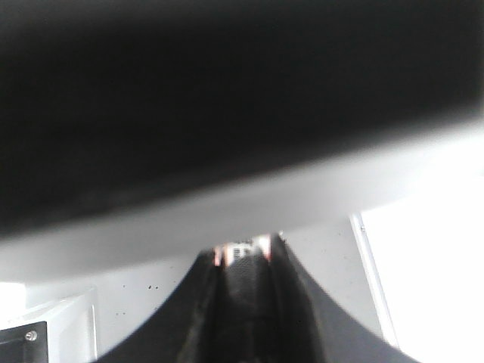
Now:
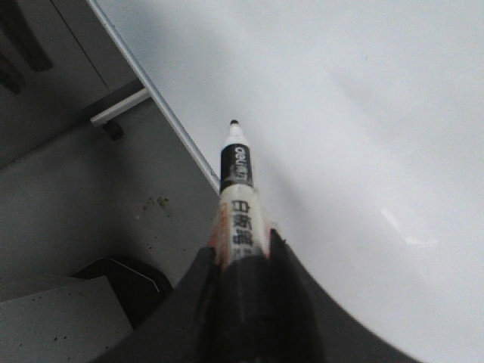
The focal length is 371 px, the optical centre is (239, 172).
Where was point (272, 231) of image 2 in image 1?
moved
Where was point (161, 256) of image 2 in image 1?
hidden
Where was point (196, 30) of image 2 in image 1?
hidden
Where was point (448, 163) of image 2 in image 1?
out of view
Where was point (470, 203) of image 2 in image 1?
out of view
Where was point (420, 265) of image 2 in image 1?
out of view
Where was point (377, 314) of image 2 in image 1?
out of view
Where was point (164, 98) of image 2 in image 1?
hidden
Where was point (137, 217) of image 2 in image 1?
hidden
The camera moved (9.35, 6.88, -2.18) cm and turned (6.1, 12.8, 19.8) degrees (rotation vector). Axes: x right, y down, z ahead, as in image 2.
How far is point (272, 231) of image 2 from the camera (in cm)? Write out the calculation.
Match in image 1: it moved, so can't triangulate
Depth ≈ 12.7 cm
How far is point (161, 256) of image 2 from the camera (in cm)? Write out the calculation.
Match in image 1: hidden, so can't triangulate
Depth ≈ 110.9 cm
